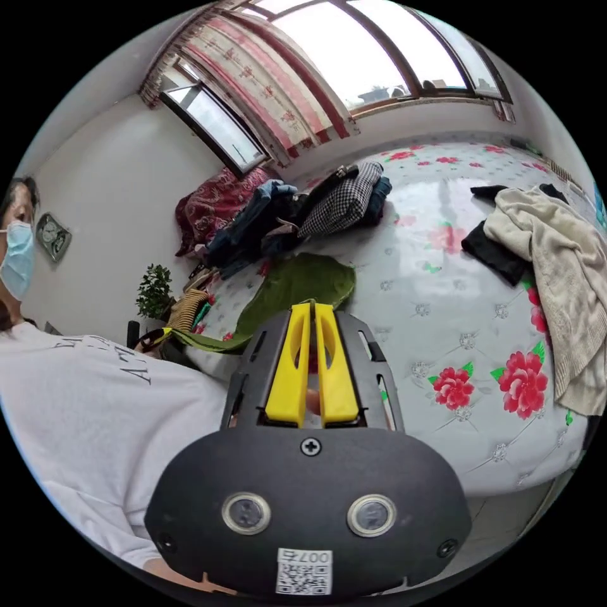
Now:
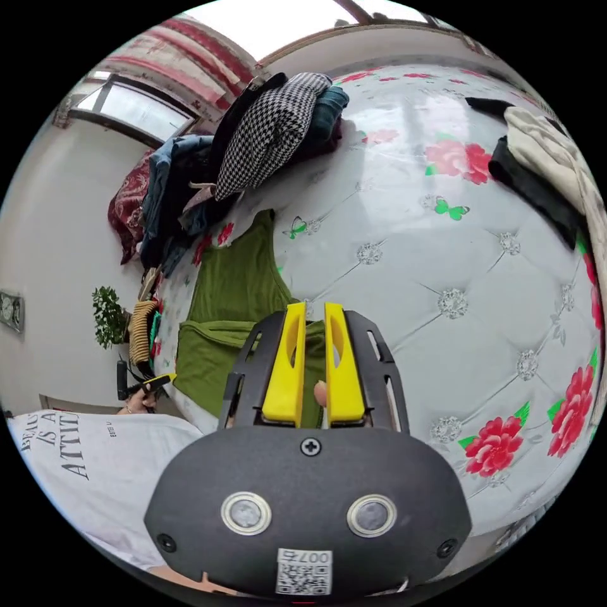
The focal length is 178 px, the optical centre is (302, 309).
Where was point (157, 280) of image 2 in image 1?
[209, 279]
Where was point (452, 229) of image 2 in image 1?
[428, 278]
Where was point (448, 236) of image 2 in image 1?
[426, 281]
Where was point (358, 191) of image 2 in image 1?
[385, 254]
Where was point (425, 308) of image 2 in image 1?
[408, 311]
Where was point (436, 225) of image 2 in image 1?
[421, 276]
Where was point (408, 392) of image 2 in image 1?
[397, 347]
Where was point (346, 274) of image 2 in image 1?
[372, 293]
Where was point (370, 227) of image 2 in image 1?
[388, 274]
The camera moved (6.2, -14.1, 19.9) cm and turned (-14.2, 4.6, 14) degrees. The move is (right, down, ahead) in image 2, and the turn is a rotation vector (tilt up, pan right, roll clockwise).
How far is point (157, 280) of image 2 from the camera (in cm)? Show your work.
Match in image 1: (209, 279)
Lens distortion: too large to triangulate
Depth ≈ 96.2 cm
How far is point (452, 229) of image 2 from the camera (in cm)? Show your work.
Match in image 1: (428, 278)
Lens distortion: too large to triangulate
Depth ≈ 16.0 cm
